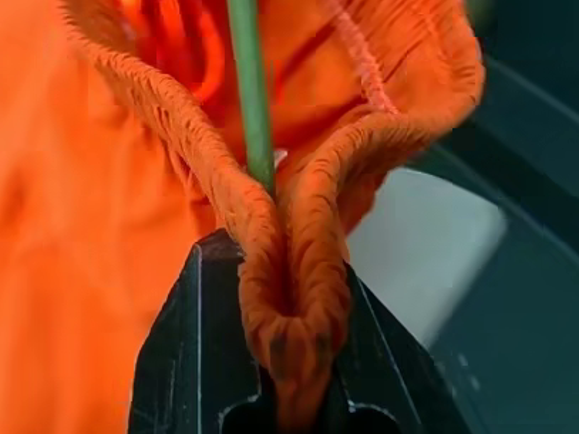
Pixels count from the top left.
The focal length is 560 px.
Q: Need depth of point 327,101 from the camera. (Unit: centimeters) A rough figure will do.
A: 14
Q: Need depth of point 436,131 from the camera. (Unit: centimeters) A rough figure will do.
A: 10
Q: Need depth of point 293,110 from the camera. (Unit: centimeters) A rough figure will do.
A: 14
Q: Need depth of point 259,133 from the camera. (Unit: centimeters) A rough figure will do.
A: 9
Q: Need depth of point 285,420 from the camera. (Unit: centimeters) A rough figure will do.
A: 6
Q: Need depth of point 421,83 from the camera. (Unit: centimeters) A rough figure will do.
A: 13
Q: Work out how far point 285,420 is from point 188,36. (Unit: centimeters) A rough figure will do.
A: 10
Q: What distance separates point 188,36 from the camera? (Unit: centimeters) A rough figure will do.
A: 13
